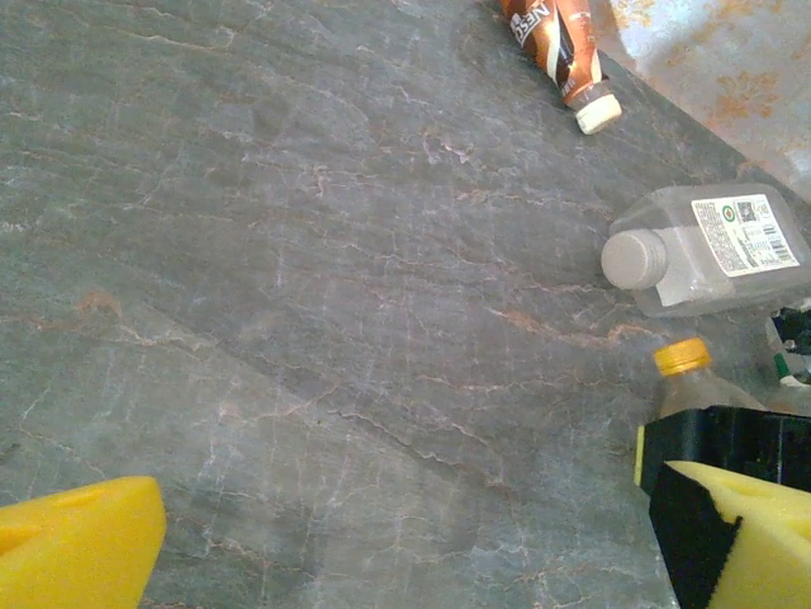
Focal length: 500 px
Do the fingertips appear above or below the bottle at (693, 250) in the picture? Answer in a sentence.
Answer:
In the picture, the fingertips are below the bottle at (693, 250).
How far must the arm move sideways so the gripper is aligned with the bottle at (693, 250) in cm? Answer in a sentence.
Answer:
The TCP must translate sideways to align with the bottle at (693, 250), by 18.9 cm right.
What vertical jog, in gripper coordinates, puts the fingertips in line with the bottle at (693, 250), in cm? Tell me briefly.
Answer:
It's 3.7 cm down.
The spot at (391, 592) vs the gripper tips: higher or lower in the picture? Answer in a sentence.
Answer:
The spot at (391, 592) is lower in the picture.
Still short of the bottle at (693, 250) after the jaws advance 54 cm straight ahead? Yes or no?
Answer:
No.
